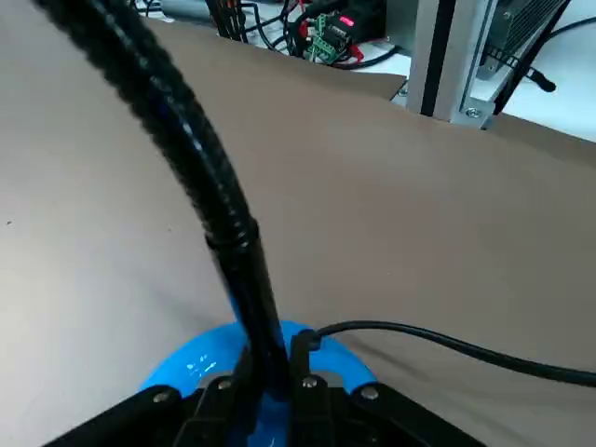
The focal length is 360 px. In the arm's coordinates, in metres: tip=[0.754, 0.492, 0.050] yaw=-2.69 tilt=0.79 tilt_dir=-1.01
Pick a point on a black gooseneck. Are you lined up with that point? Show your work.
Black gooseneck: at (191, 167)
Going straight down, the gripper lands at: (279, 351)
Gap right in the image ≈ 0.004 m
Gap up in the image ≈ -0.008 m (measured parallel to the ground, though from here the point appears above the landing spot)
Image right, in the arm's axes = (cos(yaw), sin(yaw)) = (cos(-2.69), sin(-2.69)) = (-0.900, -0.436)
Image up, in the arm's axes = (-sin(yaw), cos(yaw)) = (0.436, -0.900)
Move = gap right × image right + gap up × image up = 0.004 × (-0.900, -0.436) + (-0.008) × (0.436, -0.900) = (-0.007, 0.005) m
New position = tip + move = (0.754, 0.492) + (-0.007, 0.005) = (0.747, 0.497) m
Length of the move = √((-0.007)² + 0.005²) = 0.009 m
Lined up (within 0.02 m)? 0.009 < 0.02, so yes
